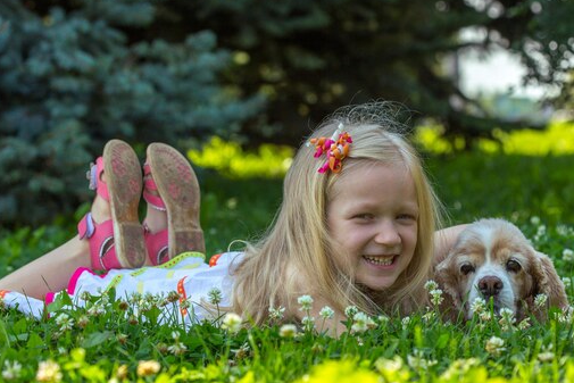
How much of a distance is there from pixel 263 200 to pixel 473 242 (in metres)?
4.45

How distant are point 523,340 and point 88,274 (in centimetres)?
214

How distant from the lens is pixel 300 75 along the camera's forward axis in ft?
31.6

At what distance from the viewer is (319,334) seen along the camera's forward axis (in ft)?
10.9

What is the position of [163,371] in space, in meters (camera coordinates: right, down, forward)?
(-0.39, 0.57, 3.11)

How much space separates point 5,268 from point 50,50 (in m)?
2.31

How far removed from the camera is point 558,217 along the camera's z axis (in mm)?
6363

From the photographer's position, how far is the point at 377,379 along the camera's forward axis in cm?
273

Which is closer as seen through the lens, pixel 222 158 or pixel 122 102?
pixel 122 102

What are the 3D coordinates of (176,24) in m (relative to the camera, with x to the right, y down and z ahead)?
(-0.98, -1.48, 8.72)

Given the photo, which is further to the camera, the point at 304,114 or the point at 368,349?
the point at 304,114

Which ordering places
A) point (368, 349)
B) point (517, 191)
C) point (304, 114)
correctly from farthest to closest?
point (304, 114), point (517, 191), point (368, 349)

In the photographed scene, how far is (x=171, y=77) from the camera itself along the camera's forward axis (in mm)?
7481

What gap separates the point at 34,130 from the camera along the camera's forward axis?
6.94m

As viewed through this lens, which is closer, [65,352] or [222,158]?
[65,352]

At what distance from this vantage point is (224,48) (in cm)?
895

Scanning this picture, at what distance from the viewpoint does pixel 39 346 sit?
3.25 meters

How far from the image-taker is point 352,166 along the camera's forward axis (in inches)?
150

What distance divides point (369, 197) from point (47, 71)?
12.4 feet

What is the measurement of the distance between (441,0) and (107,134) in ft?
13.6

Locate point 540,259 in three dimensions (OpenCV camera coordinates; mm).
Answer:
(1016, 274, 3906)

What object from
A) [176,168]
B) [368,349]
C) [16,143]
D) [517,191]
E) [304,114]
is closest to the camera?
[368,349]

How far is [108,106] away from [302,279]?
3710 millimetres
